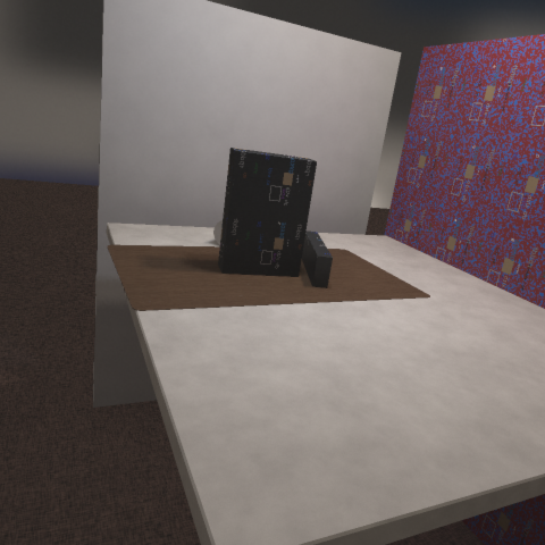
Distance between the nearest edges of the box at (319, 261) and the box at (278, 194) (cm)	2.2
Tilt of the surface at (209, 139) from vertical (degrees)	0
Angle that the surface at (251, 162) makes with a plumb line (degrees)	0
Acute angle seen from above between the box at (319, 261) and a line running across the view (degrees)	87
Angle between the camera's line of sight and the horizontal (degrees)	18
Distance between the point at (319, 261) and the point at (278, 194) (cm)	15.2
